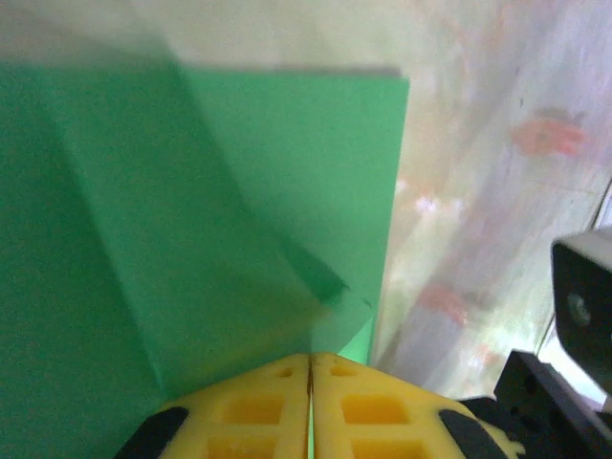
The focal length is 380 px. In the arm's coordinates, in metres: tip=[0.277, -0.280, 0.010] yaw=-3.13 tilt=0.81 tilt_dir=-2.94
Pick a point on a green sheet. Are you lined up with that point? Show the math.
Green sheet: at (196, 214)
Going straight down, the gripper lands at: (310, 346)
Offset right in the image ≈ -0.028 m
Offset up in the image ≈ 0.042 m
Image right, in the arm's axes = (cos(yaw), sin(yaw)) = (cos(-3.13), sin(-3.13)) = (-1.000, -0.012)
Image up, in the arm's axes = (-sin(yaw), cos(yaw)) = (0.012, -1.000)
Move = offset right · image right + offset up · image up = -0.028 · (-1.000, -0.012) + 0.042 · (0.012, -1.000) = (0.029, -0.042) m
Target = tip + move = (0.277, -0.280) + (0.029, -0.042) = (0.306, -0.322) m
Length of the move = √(0.029² + (-0.042)²) = 0.051 m
Lined up (within 0.02 m)? 0.051 ≥ 0.02, so no
